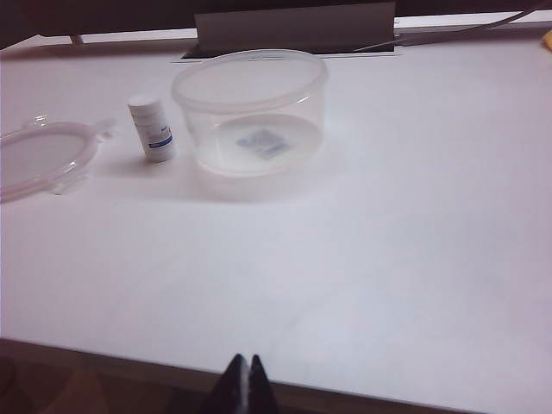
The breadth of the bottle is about 3 centimetres.
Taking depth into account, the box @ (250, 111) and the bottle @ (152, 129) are 11 centimetres apart.
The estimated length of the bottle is 7 centimetres.
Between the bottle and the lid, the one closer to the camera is the bottle.
